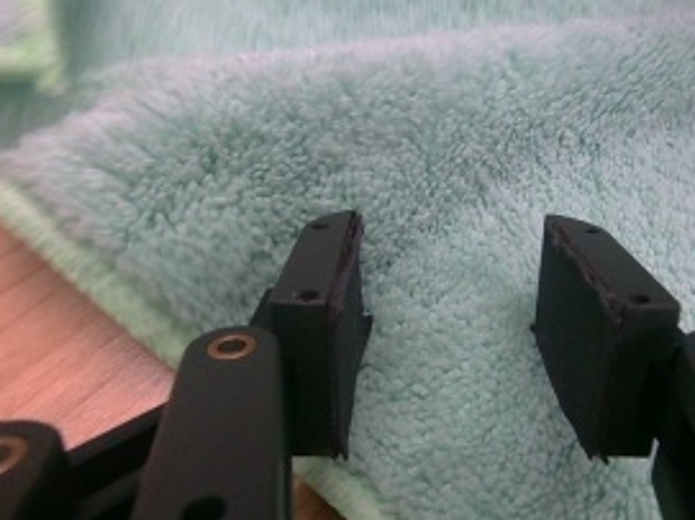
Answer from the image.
### How distant is the fluffy cloth located at x=588, y=154 from the spot at pixel x=639, y=390?
6.5 cm

### Distance between the spot at pixel x=106, y=195 and the spot at pixel x=180, y=306 please
roughly 2.3 cm

### what depth is the fluffy cloth located at x=588, y=154 at
That's 11.8 cm.

### Checking: how far is the spot at pixel x=596, y=129 from my camera right now?
Around 12.2 cm.

